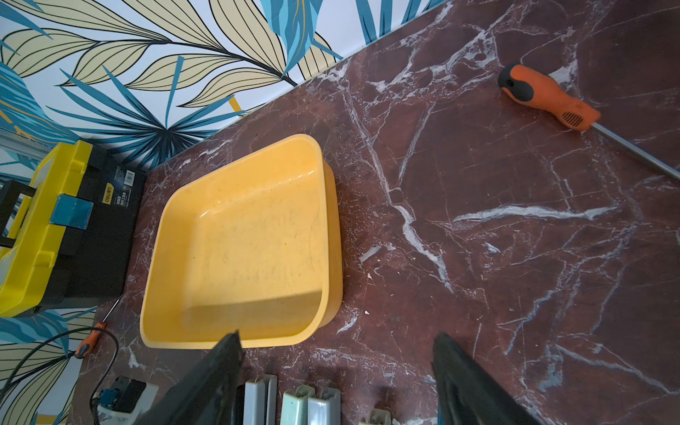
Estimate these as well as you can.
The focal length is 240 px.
### If the photo were mistakenly rotated 180 degrees and then flipped left-to-right, which side of centre would the orange-handled screwdriver seen at (530, 87) be on, left or right?
right

### Fill the blank with right or left so the sentence is incorrect for the camera view: 'The gripper is not to the ___ of the orange-handled screwdriver seen at (530, 87).'
left

